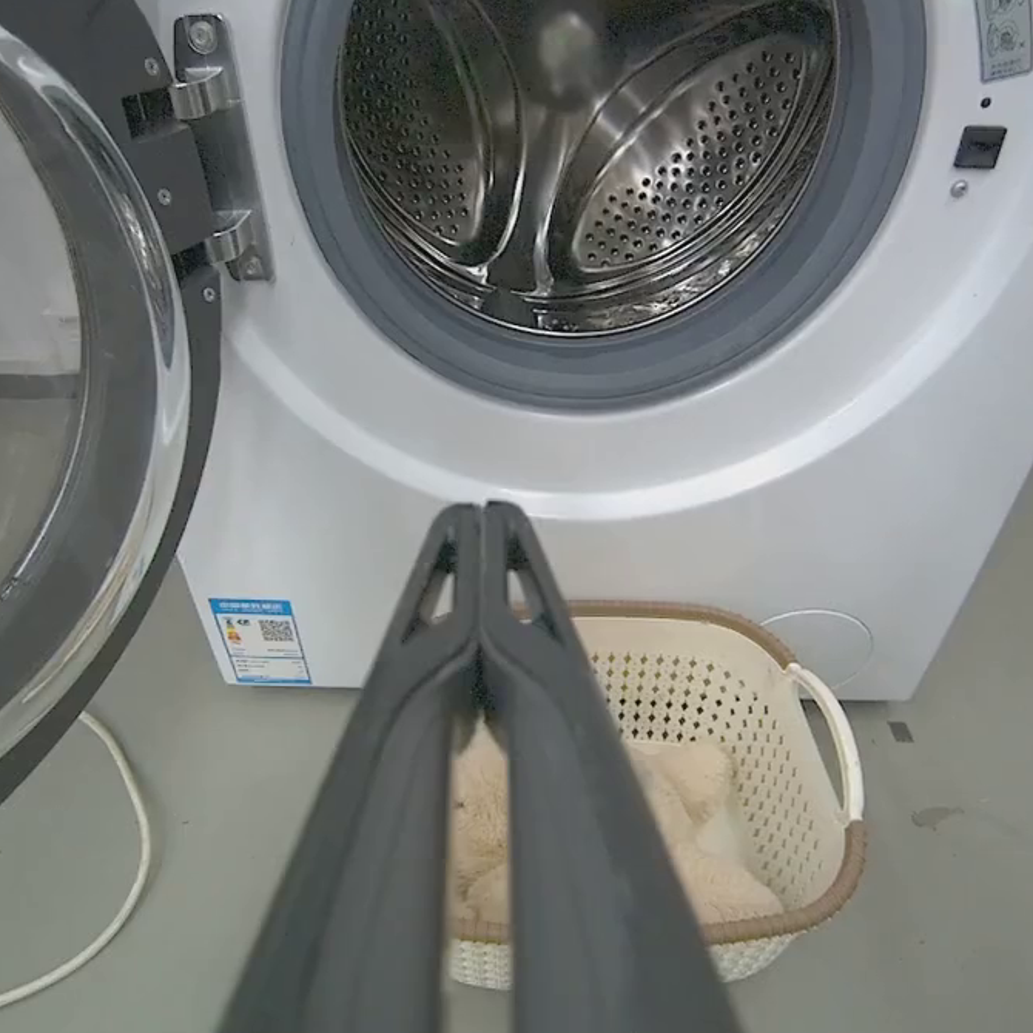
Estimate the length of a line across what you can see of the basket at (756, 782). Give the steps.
True size ~ 23.4 cm
Edges: (683, 605), (816, 926)
Size in the image = sqrt((816 - 683)**2 + (926 - 605)**2) = 347 px
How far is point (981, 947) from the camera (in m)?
0.525
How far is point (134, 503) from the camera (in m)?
0.303
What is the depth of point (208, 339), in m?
0.415
